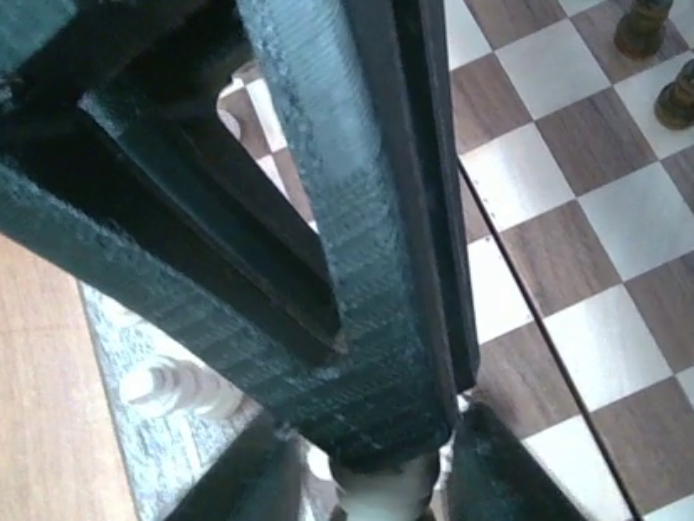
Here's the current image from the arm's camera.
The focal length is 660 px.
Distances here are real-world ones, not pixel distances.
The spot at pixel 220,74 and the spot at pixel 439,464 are 2.7 inches apart.
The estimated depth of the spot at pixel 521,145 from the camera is 8.6 inches.
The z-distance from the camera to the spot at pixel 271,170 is 9.3 inches.
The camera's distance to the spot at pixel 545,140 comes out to 8.6 inches.
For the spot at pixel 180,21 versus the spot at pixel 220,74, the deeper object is the spot at pixel 220,74.
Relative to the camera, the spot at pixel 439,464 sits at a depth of 3.7 inches.
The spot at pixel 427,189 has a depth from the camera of 3.5 inches.
